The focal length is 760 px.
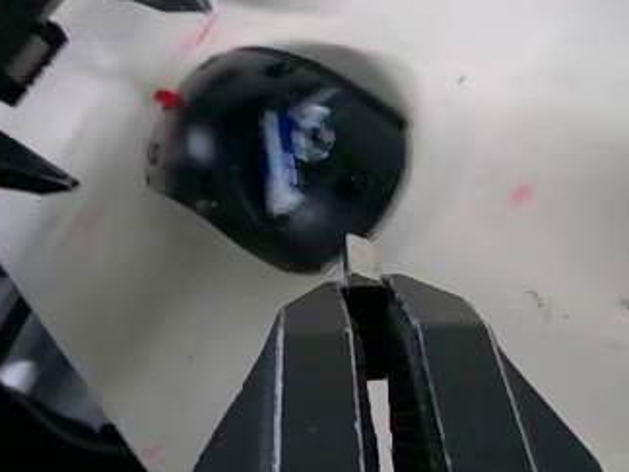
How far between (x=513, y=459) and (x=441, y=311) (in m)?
0.021

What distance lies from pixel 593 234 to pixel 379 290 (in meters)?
0.100

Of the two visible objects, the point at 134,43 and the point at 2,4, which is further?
the point at 134,43

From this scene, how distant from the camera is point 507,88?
0.679 ft

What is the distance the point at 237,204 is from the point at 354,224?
0.036 meters

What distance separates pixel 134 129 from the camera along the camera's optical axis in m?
0.314

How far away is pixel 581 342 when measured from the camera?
0.167 metres

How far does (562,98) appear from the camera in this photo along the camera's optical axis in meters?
0.195

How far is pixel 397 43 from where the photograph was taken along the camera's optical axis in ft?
0.790

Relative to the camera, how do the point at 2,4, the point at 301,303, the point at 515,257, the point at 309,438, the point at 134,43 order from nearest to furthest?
the point at 309,438
the point at 301,303
the point at 515,257
the point at 2,4
the point at 134,43

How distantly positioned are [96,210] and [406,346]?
25.0 cm

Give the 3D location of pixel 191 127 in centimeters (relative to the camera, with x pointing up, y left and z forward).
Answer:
(3.4, 3.9, 23.8)

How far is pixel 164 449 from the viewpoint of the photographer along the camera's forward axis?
231mm

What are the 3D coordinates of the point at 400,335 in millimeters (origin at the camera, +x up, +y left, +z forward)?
(-11, -9, 82)

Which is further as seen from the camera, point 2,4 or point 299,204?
point 2,4

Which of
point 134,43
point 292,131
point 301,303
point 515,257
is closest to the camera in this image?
point 301,303

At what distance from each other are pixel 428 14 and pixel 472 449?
0.634ft

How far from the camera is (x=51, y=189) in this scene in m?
0.244

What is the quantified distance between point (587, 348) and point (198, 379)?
119 millimetres

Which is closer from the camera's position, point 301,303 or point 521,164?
point 301,303

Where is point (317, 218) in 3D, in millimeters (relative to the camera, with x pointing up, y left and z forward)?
(5, 0, 213)

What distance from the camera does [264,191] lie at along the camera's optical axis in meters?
0.222

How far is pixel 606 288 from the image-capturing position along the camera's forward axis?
168mm
